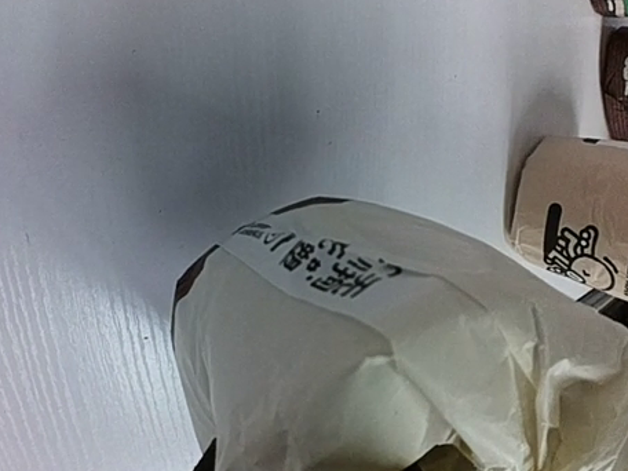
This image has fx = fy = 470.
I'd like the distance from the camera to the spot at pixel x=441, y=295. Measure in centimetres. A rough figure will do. 7 centimetres
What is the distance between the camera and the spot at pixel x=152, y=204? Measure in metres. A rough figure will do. 0.17 metres
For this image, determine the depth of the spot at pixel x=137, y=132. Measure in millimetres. 162 millimetres
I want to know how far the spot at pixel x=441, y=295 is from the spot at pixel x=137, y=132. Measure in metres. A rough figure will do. 0.14 metres
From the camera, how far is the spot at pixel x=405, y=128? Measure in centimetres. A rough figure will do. 23 centimetres
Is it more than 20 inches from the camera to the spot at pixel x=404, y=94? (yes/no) no
